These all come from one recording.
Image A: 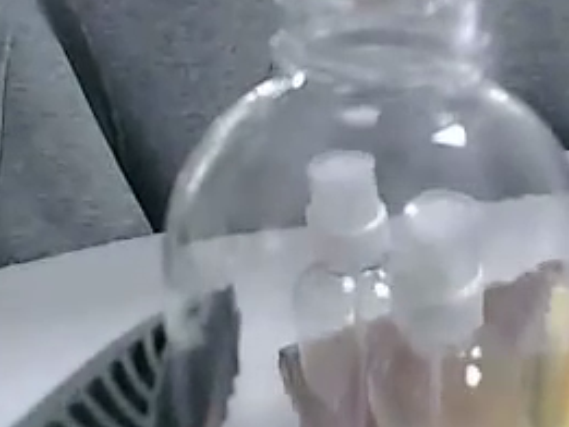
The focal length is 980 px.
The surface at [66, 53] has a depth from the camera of 49cm.
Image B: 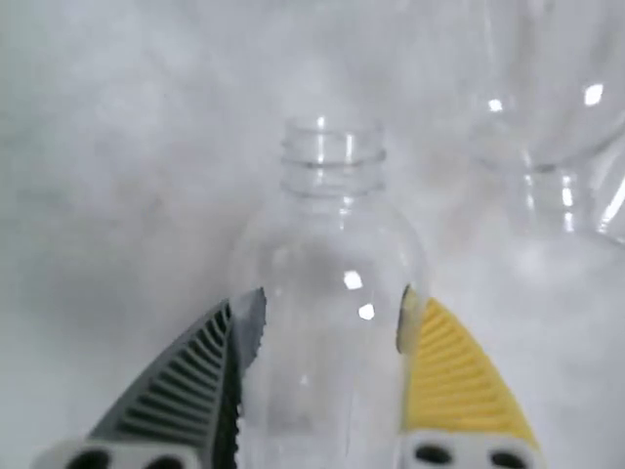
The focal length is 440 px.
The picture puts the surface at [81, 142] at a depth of 13cm.
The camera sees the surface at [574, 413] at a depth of 16cm.
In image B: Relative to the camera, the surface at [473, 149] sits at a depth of 13cm.
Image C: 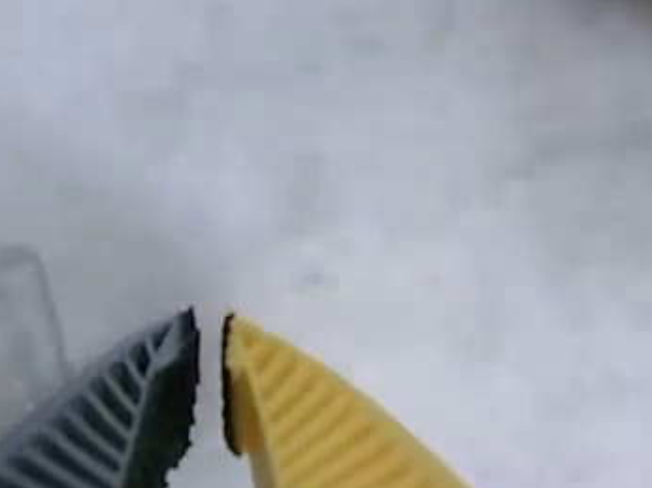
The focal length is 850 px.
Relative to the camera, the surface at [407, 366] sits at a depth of 14cm.
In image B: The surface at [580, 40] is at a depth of 13cm.
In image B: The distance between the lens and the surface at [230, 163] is 13cm.
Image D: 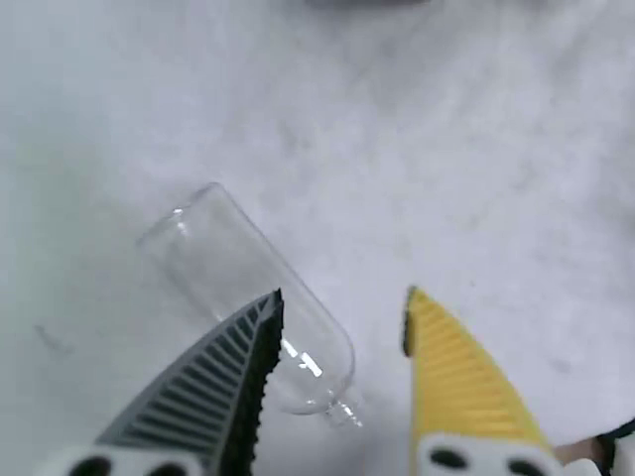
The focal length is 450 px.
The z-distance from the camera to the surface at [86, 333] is 22cm.
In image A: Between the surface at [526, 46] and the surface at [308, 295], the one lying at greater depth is the surface at [526, 46].
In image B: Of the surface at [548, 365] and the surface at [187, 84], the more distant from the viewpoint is the surface at [548, 365].
